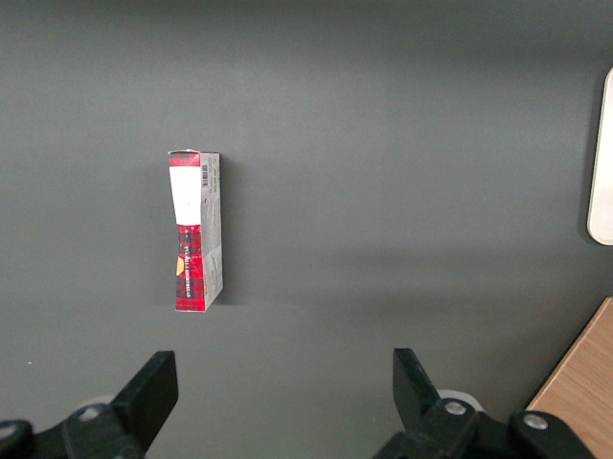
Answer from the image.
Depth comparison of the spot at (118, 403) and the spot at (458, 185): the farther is the spot at (458, 185).
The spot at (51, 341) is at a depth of twenty-three inches.
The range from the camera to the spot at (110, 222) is twenty-one inches.
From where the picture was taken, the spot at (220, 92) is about twenty inches away.
